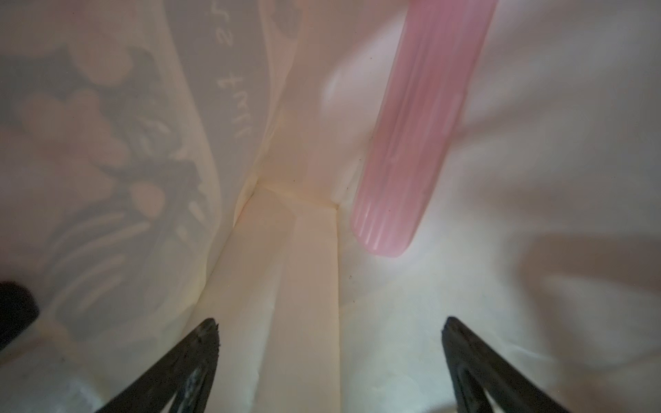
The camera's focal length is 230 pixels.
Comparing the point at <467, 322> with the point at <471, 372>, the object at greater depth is the point at <467, 322>.
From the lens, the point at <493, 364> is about 7 centimeters away.
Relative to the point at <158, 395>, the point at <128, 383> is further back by 5 centimeters.
